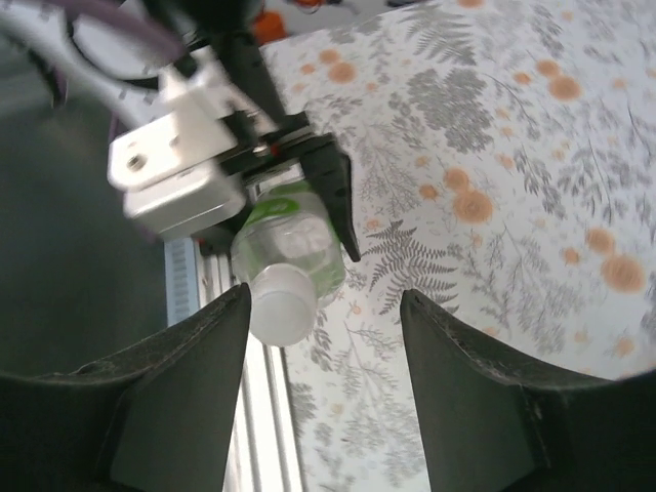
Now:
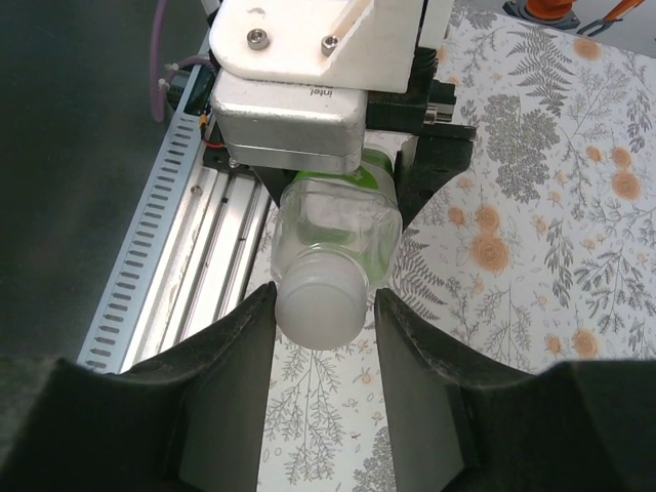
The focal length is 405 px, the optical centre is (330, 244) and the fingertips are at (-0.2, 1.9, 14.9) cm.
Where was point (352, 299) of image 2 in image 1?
[296, 295]
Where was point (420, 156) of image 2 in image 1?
[307, 170]
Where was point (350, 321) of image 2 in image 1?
[298, 313]
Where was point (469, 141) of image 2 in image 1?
[332, 143]
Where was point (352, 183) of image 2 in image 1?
[278, 215]
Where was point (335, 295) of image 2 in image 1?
[282, 296]
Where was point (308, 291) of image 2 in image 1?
[264, 300]
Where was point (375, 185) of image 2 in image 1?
[298, 206]
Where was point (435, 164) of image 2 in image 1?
[318, 171]
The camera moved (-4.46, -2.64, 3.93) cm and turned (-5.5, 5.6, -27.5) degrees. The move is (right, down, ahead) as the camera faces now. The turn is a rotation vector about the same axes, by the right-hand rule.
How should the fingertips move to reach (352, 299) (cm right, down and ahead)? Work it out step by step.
Match in image 1: (296, 295)
Lens distortion: small
Without the rotation = (296, 295) rotated by (5.5, -5.6, 27.5) degrees = (247, 227)
Disparity in x = 247 - 352 = -105 px
Pixels from centre = 247 - 330 = -83 px
Depth = (focal length × move right - pixels from centre × move ahead) / disparity = (405 × (-4.46) - (-83) × 3.93) / (-105) = (-1806.3 - (-326.19)) / (-105) = -1480.11 / (-105) = 14.1 cm
Right of the camera = (x - centre x) × depth / focal length = (352 - 330) × 14.1 / 405 = 0.8 cm
Down from the camera = (y - centre y) × depth / focal length = (299 - 244) × 14.1 / 405 = 1.9 cm
Offset = (right, down, depth) - fingertips = (0.8, 1.9, 14.1) - (-0.2, 1.9, 14.9) = (1.0, 0.0, -0.8) cm
Is that point where the fingertips would close? yes
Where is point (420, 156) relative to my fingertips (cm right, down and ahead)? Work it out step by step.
Match in image 1: (307, 170)
Lens distortion: small
Without the rotation = (307, 170) rotated by (5.5, -5.6, 27.5) degrees = (315, 118)
Disparity in x = 315 - 420 = -105 px
Pixels from centre = 315 - 330 = -15 px
Depth = (focal length × move right - pixels from centre × move ahead) / disparity = (405 × (-4.46) - (-15) × 3.93) / (-105) = (-1806.3 - (-58.95)) / (-105) = -1747.35 / (-105) = 16.6 cm
Right of the camera = (x - centre x) × depth / focal length = (420 - 330) × 16.6 / 405 = 3.7 cm
Down from the camera = (y - centre y) × depth / focal length = (156 - 244) × 16.6 / 405 = -3.6 cm
Offset = (right, down, depth) - fingertips = (3.7, -3.6, 16.6) - (-0.2, 1.9, 14.9) = (3.9, -5.5, 1.7) cm
Is that point where the fingertips would close? no
